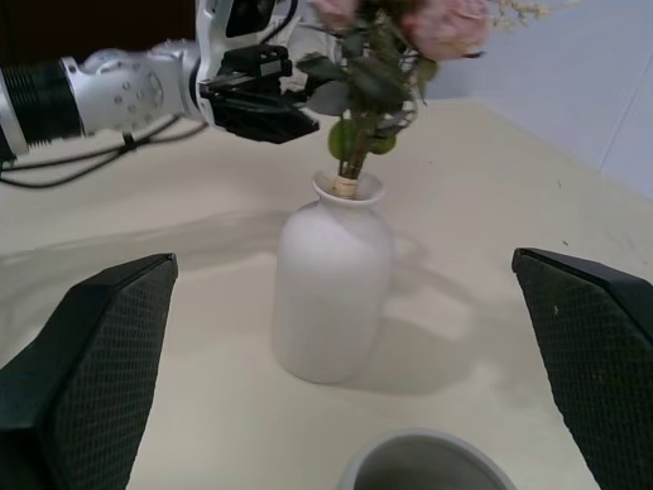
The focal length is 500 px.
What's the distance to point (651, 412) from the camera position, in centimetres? About 6.7 centimetres from the camera.
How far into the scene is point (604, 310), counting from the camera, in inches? Depth: 3.0 inches.
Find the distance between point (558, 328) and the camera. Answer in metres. Maybe 0.088 metres.
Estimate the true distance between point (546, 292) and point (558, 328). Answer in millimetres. It comes to 8 millimetres.
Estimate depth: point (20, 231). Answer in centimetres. Estimated at 43.9 centimetres.
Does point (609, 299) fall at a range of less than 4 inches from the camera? yep
